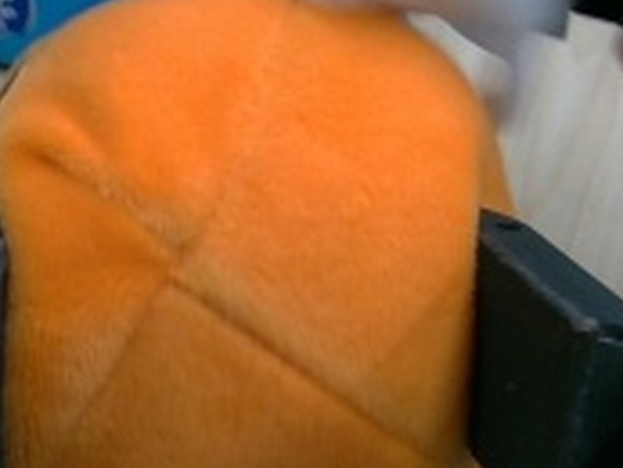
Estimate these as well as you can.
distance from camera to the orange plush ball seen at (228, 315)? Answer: 80 mm
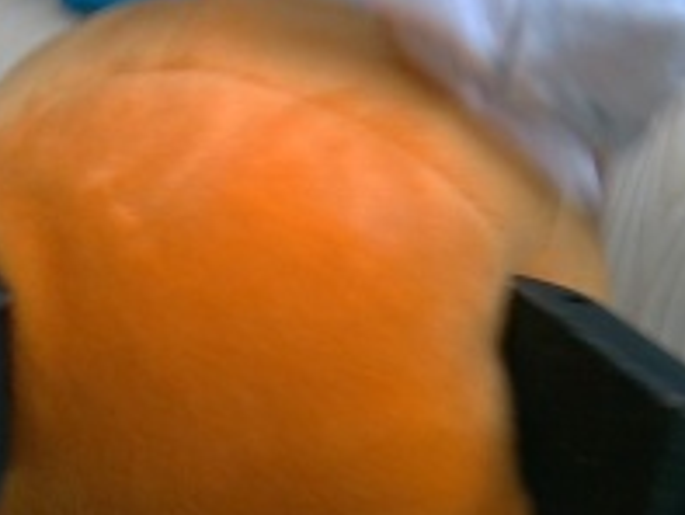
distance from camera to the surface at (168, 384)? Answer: 74 mm
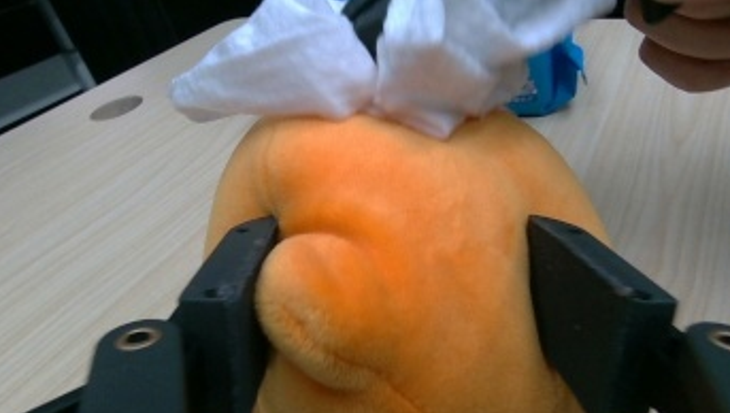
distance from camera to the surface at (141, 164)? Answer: 337 mm
